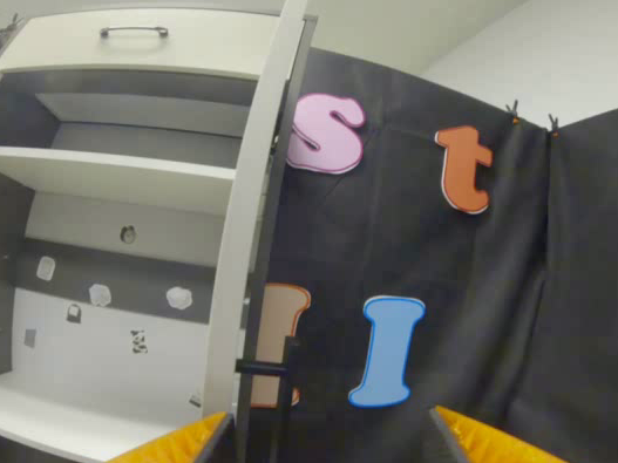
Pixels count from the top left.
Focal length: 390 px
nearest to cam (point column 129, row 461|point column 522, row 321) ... point column 129, row 461
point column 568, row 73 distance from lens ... 105 centimeters
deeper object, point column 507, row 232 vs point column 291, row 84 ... point column 507, row 232
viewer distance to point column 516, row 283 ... 85 centimeters
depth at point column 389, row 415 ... 78 centimeters
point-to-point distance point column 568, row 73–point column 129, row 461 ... 160 centimeters
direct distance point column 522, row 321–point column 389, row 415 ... 44 centimeters
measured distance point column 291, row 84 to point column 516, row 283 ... 77 centimeters
